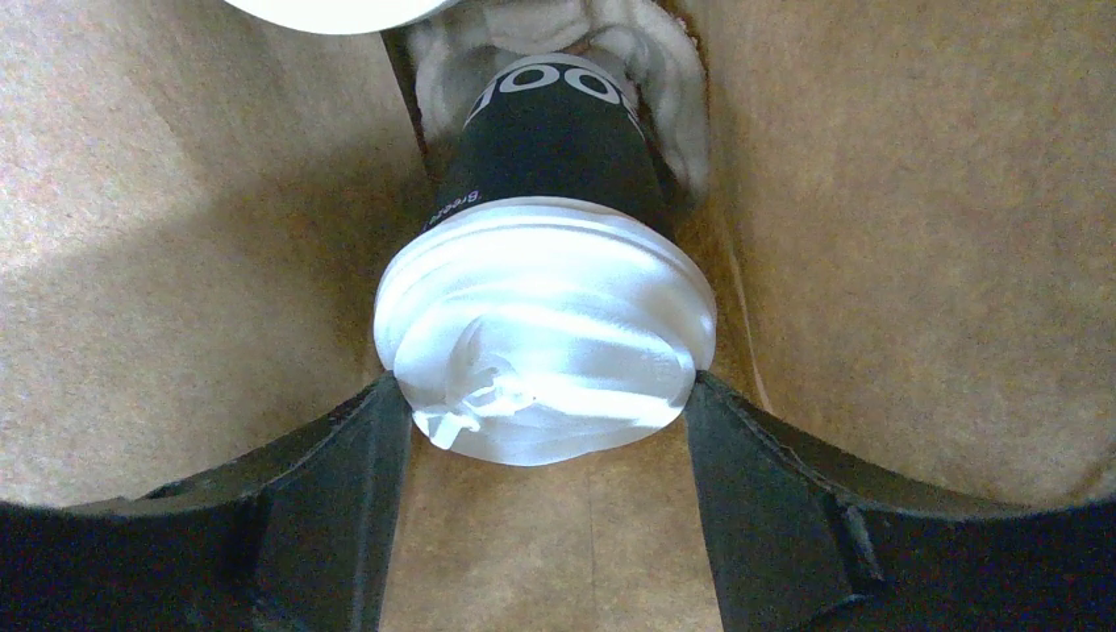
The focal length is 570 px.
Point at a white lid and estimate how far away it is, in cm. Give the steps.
Pixel: (548, 312)
Opposite edges: (385, 366), (708, 286)
Apparent span = sqrt((708 - 385)^2 + (366 - 286)^2) = 333 px
True span: about 8.0 cm
Distance = focal length * true span / apparent span = 570 * 8.0 / 333 = 13.7 cm
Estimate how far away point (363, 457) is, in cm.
10.7
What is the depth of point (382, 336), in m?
0.139
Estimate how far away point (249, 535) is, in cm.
6.8
